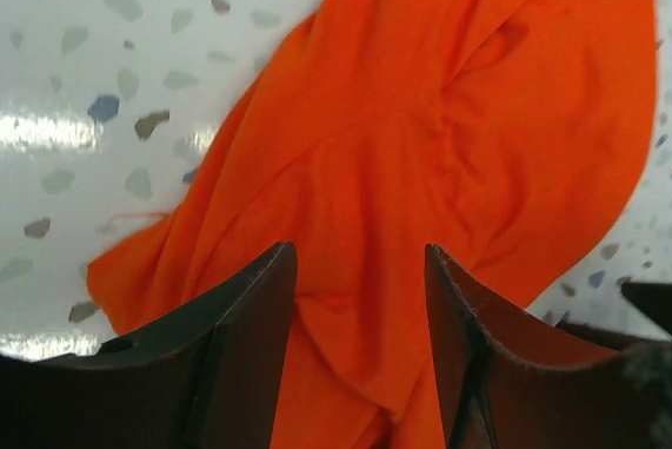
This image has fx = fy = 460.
camera to the orange cloth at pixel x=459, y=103 distance pls
(A) 17.8 centimetres (B) 10.6 centimetres (C) 30.2 centimetres
Answer: C
To get my fingers lined up with the orange cloth, which way and how far do I move sideways?
(A) right by 5.9 centimetres (B) left by 5.9 centimetres
Answer: A
